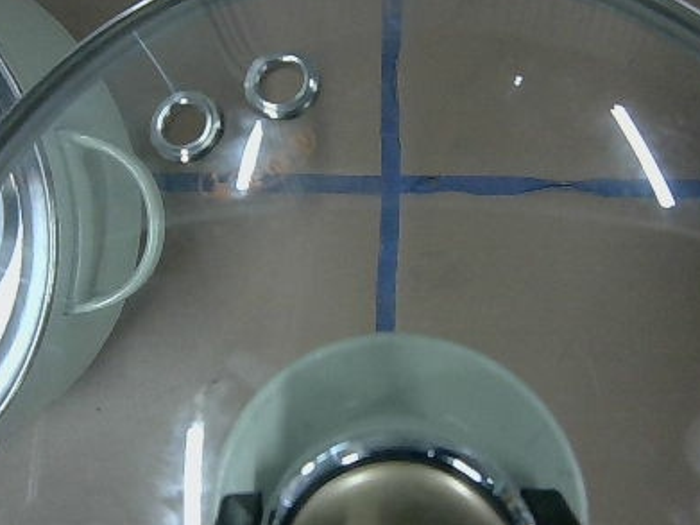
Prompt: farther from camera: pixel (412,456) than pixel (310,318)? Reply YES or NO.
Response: NO

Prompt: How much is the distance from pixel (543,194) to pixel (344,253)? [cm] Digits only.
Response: 10.8

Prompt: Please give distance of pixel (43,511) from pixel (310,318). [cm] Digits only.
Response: 17.4

